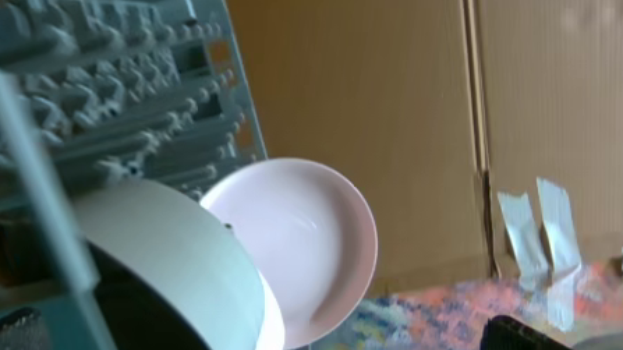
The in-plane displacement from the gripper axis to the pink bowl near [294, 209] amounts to 26 millimeters to the right and 144 millimeters down.
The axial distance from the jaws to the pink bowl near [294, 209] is 291 millimeters.
